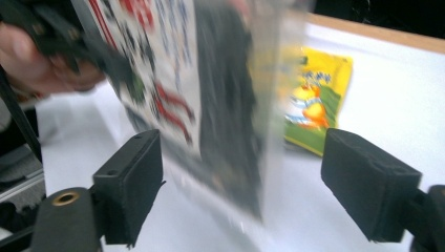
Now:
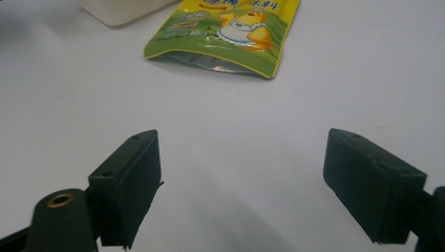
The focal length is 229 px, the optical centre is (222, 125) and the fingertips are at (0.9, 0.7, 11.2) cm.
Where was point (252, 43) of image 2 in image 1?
[307, 119]
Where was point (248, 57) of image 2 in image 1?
[304, 134]
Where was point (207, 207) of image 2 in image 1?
out of view
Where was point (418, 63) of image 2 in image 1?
out of view
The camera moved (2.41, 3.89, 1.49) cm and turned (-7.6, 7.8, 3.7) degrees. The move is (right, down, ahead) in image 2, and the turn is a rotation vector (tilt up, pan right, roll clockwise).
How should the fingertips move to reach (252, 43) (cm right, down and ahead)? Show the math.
Same point in image 1: (307, 119)
Lens distortion: small
Corrected for the turn = (307, 119) rotated by (7.6, -7.8, -3.7) degrees = (272, 85)
Shift in y = 85 − 43 = 42 px
Pixels from centre = 85 − 125 = -40 px
Depth = (focal length × move down − pixels from centre × move ahead) / shift = (229 × 3.89 − (-40) × 1.49) / 42 = (890.81 − (-59.6)) / 42 = 950.41 / 42 = 22.6 cm
Right of the camera = (x − centre x) × depth / focal length = (252 − 222) × 22.6 / 229 = 3.0 cm
Down from the camera = (y − centre y) × depth / focal length = (43 − 125) × 22.6 / 229 = -8.1 cm
From the fingertips = (right, down, depth) − fingertips = (3.0, -8.1, 22.6) − (0.9, 0.7, 11.2) = (2.1, -8.8, 11.4) cm
If I closed now, would that point be between the fingertips? no
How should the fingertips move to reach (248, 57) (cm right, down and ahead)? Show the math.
Same point in image 1: (304, 134)
Lens distortion: small
Corrected for the turn = (304, 134) rotated by (7.6, -7.8, -3.7) degrees = (270, 100)
Shift in y = 100 − 57 = 43 px
Pixels from centre = 100 − 125 = -25 px
Depth = (focal length × move down − pixels from centre × move ahead) / shift = (229 × 3.89 − (-25) × 1.49) / 43 = (890.81 − (-37.25)) / 43 = 928.06 / 43 = 21.6 cm
Right of the camera = (x − centre x) × depth / focal length = (248 − 222) × 21.6 / 229 = 2.5 cm
Down from the camera = (y − centre y) × depth / focal length = (57 − 125) × 21.6 / 229 = -6.4 cm
From the fingertips = (right, down, depth) − fingertips = (2.5, -6.4, 21.6) − (0.9, 0.7, 11.2) = (1.6, -7.1, 10.4) cm
If I closed now, would that point be between the fingertips? no
